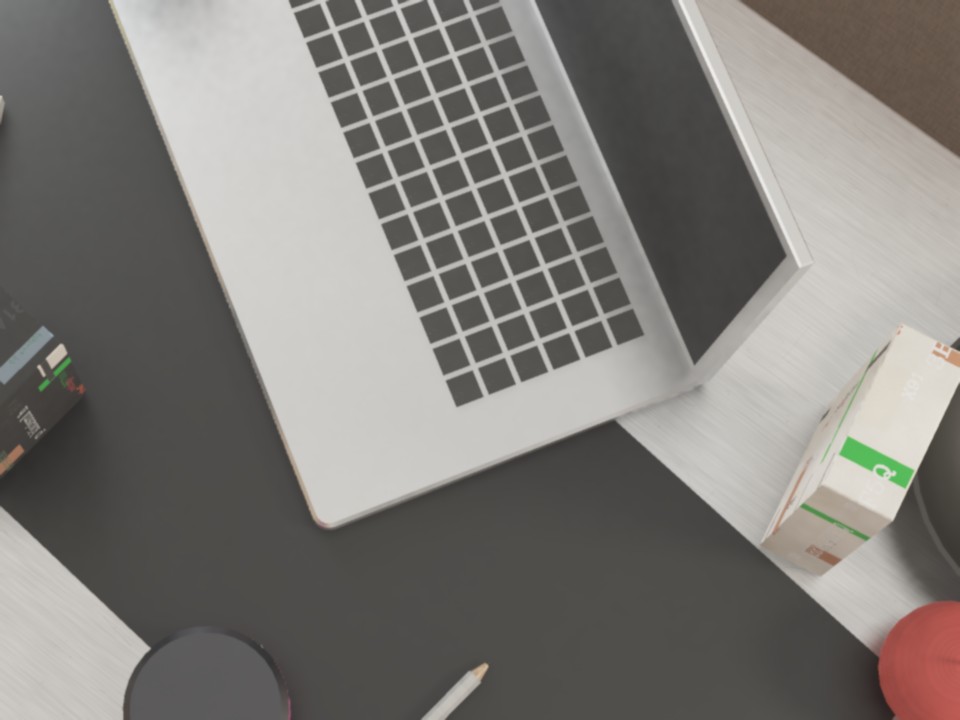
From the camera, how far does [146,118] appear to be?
1.307m

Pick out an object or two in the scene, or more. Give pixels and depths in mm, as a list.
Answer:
- laptop (464,219): 1289 mm

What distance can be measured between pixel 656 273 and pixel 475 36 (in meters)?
0.172

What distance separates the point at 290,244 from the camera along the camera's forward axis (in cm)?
128.1

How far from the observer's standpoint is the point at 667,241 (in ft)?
4.069

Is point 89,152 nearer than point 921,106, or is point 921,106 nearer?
point 89,152

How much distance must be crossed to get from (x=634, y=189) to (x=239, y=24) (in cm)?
24.3

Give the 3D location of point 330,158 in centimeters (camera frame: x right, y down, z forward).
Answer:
(-8.3, -11.2, 129.4)

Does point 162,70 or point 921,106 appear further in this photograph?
point 921,106

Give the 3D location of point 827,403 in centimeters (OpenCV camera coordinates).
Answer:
(19.2, 2.4, 128.8)

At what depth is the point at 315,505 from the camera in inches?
49.09

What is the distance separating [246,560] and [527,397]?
6.88 inches

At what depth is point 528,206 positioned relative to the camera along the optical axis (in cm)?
129.2

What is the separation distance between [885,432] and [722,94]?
0.177m

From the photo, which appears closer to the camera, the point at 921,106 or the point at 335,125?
the point at 335,125

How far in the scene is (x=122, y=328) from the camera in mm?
1277

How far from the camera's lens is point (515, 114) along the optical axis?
1306 millimetres

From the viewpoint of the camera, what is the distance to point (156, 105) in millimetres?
1296
